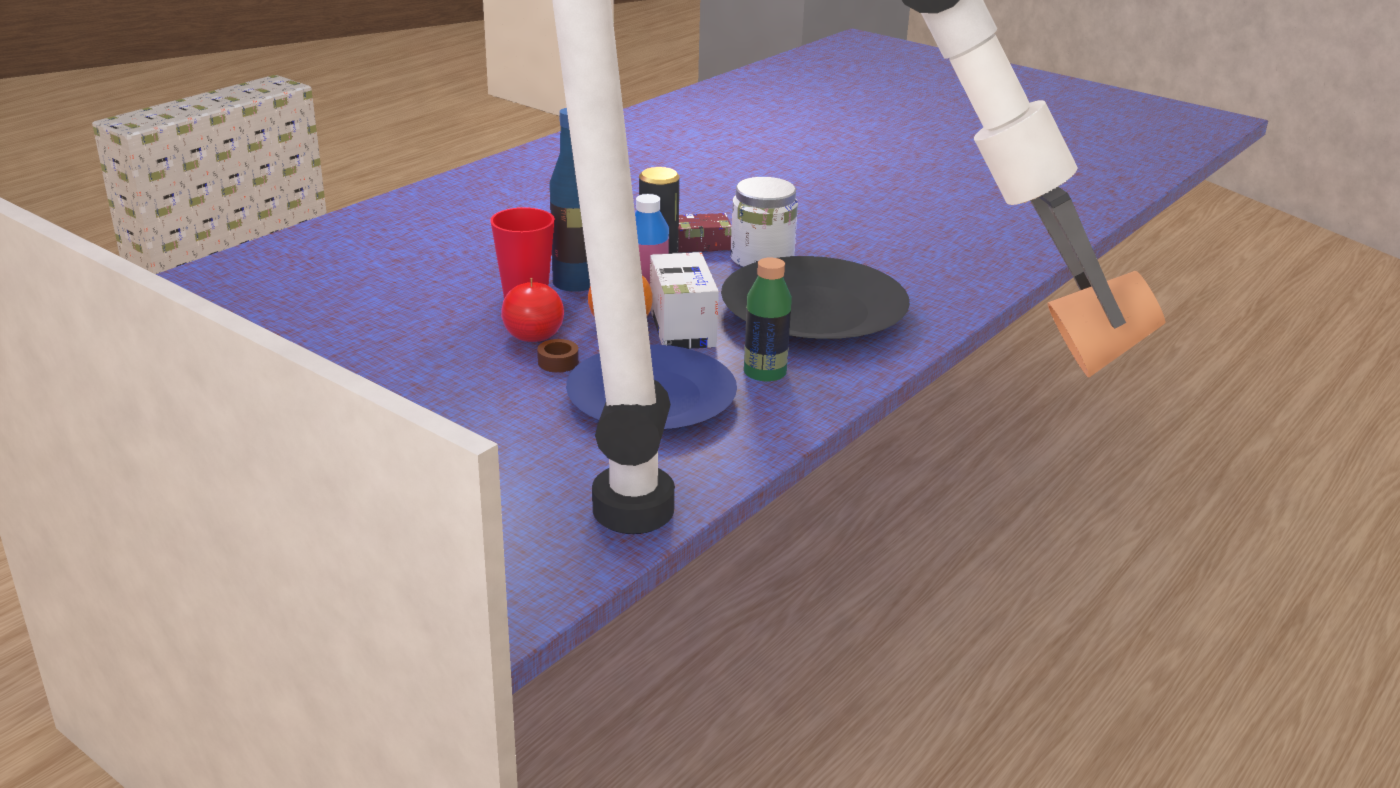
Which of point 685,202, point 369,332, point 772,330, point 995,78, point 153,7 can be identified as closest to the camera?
point 995,78

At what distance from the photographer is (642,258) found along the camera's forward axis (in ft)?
5.560

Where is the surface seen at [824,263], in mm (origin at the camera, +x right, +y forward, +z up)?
(166, 1787, 174)

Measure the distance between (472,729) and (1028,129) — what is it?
26.60 inches

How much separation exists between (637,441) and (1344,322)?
2.429 metres

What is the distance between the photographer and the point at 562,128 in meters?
1.649

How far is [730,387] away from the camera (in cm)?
150.3

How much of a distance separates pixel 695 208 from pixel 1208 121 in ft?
3.389

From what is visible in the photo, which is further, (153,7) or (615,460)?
(153,7)

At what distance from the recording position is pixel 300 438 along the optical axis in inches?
44.44

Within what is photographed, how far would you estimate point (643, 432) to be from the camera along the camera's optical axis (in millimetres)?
1228

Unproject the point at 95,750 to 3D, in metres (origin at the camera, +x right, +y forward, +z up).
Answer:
(-0.813, 1.805, -0.480)

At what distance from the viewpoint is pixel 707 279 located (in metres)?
1.603

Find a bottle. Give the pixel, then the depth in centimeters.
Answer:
(767, 323), 150.9 centimeters

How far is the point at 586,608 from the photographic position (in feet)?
3.891

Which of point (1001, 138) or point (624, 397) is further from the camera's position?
point (624, 397)

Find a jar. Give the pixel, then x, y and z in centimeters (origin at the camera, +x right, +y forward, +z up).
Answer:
(763, 220), at (8.3, 176.2, 22.8)

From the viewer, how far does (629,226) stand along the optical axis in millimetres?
1150

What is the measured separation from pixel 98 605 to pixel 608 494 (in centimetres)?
71.2
